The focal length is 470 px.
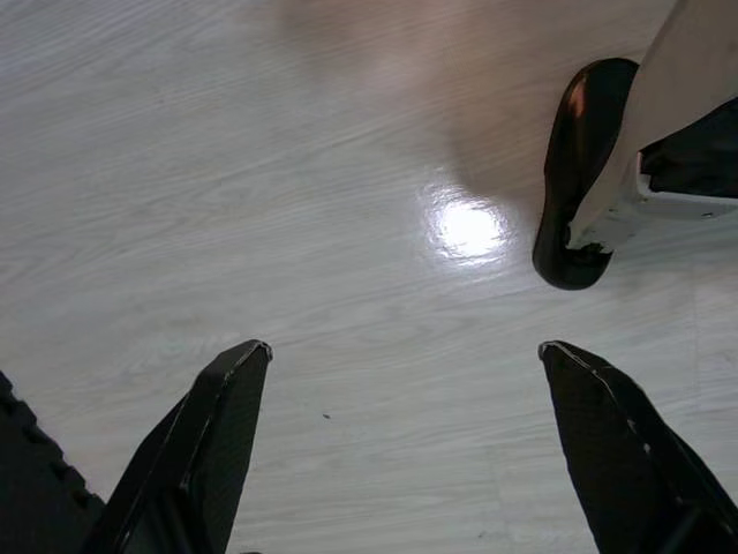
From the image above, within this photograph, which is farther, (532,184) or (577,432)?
(532,184)

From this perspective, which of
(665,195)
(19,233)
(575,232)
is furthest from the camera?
(19,233)

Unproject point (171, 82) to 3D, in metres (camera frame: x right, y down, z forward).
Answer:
(-0.192, -0.190, 0.457)

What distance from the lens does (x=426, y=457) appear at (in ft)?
1.839

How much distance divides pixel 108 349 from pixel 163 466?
58.5cm

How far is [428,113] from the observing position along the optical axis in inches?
17.30

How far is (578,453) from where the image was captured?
0.094 metres

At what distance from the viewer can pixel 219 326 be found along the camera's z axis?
21.46 inches

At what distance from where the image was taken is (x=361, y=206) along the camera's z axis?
0.478 m

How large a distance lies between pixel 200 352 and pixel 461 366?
30.8cm

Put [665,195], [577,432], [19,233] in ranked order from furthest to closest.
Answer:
1. [19,233]
2. [665,195]
3. [577,432]

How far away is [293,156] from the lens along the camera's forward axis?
0.468 m

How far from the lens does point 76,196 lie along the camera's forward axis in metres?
0.515

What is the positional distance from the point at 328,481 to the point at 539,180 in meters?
0.435

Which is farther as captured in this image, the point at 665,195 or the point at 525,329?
the point at 525,329

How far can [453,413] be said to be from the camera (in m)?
0.538

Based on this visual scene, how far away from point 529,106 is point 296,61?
0.721ft

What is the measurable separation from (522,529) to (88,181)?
0.651 m

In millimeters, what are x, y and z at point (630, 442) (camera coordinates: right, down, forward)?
(43, 27, 75)

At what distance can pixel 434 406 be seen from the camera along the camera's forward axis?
0.538 metres

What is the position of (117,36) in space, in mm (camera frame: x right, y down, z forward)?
(-239, -230, 446)

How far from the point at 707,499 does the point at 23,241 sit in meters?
0.657
